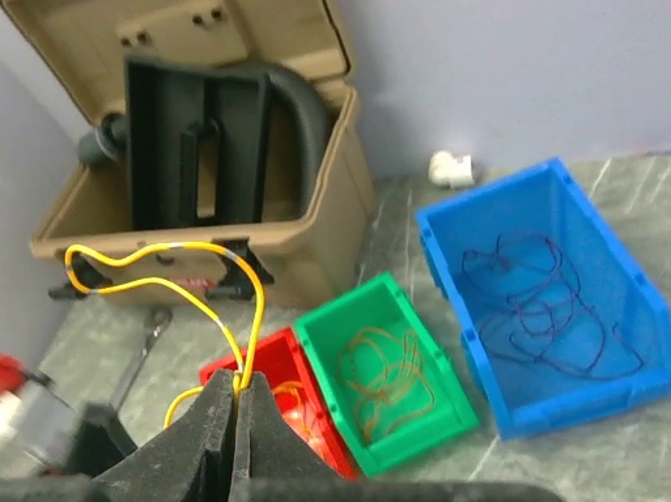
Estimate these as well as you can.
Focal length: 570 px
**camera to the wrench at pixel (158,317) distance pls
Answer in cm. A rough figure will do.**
The wrench at pixel (158,317) sits about 86 centimeters away.

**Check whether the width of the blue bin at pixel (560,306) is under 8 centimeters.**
No.

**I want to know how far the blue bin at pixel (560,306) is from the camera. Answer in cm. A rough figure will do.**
The blue bin at pixel (560,306) sits about 59 centimeters away.

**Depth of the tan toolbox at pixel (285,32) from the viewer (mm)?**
Its depth is about 697 millimeters.

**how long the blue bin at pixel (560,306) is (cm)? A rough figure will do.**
It's 25 centimeters long.

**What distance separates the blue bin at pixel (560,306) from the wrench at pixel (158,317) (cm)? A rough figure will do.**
They're about 54 centimeters apart.

